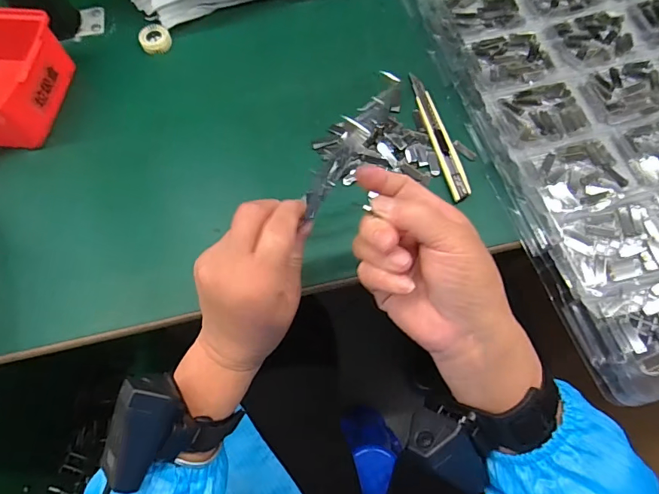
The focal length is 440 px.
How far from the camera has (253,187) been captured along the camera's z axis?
42.9cm

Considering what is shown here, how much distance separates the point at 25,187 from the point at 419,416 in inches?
16.32

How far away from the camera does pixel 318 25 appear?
498 millimetres

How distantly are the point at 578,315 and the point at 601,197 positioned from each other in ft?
0.365

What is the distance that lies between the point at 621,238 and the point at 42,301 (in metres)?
0.506

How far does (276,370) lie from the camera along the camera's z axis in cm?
69.4

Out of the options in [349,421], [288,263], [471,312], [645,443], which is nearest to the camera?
[471,312]

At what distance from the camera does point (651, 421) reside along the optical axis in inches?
32.47

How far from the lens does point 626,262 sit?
37.7cm

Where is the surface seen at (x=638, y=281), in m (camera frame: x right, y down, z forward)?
(0.259, 0.029, 0.371)

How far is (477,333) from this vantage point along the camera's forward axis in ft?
0.876

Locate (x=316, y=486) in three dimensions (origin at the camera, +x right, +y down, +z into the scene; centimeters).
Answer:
(-1.7, 32.6, 60.0)

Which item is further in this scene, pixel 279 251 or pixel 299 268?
pixel 299 268

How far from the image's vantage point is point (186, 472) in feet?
1.037

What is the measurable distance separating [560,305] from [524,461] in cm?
14.5

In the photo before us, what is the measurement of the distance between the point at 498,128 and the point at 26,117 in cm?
44.7

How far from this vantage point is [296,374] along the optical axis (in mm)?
684

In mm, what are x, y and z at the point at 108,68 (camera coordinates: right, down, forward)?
(-247, -200, 494)

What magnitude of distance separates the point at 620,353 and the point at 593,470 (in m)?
0.109

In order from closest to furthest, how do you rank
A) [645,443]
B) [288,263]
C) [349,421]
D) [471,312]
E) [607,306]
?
[471,312]
[288,263]
[607,306]
[349,421]
[645,443]

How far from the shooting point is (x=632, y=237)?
386 mm

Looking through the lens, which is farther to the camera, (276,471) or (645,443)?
(645,443)
